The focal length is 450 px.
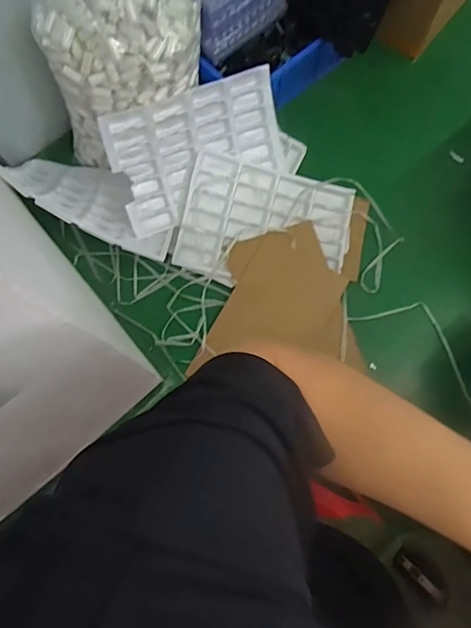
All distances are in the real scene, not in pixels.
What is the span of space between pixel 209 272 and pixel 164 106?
429 mm

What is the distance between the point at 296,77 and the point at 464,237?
0.67 metres

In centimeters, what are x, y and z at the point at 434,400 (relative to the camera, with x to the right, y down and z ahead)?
(52.3, 22.8, 119.2)

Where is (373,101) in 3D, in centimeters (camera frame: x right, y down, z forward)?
(42.4, -65.6, 139.1)

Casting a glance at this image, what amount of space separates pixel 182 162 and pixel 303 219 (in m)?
0.37

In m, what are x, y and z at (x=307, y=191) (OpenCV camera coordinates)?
(0.206, -0.351, 1.298)

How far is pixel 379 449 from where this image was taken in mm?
310

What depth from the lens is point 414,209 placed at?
1372 mm

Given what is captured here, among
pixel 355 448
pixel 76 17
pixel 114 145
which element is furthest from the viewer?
pixel 114 145

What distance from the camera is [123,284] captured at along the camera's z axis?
1.28m

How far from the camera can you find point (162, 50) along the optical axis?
3.327ft

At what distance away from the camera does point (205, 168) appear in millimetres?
1229

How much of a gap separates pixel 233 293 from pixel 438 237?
2.063ft

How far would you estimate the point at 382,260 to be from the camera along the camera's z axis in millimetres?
1300

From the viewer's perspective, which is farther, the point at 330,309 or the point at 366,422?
the point at 330,309

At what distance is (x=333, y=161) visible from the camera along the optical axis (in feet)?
4.62

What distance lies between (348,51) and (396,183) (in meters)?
0.41

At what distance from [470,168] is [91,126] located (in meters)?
1.12

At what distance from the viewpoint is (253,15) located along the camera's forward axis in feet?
4.09

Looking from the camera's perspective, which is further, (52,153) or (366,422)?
(52,153)

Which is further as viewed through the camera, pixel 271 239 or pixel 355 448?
pixel 271 239

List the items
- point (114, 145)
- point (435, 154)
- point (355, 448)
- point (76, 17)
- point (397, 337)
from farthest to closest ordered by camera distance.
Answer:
point (435, 154) → point (397, 337) → point (114, 145) → point (76, 17) → point (355, 448)

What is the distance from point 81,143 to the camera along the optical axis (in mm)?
1313
